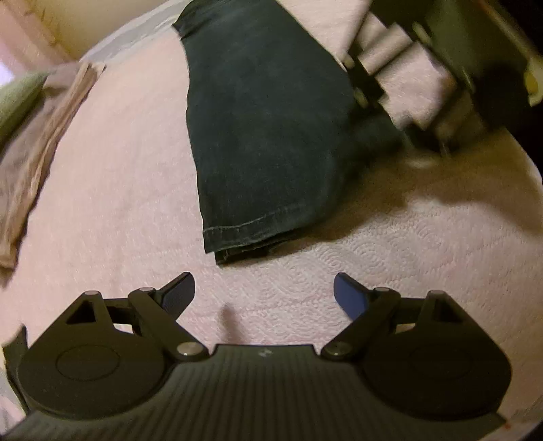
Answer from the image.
Input: Give the depth of the surface at (x=318, y=228) relative to the camera.
Output: 7.0 in.
Input: how far away is the surface at (x=478, y=275) from the surface at (x=296, y=390)
Output: 6.1 in.
Input: Please tell me the depth of the surface at (x=298, y=341) as seen from the camera.
Output: 6.2 in.
Input: I want to know how far the surface at (x=296, y=390) is from the camera.
Output: 2.0 in.
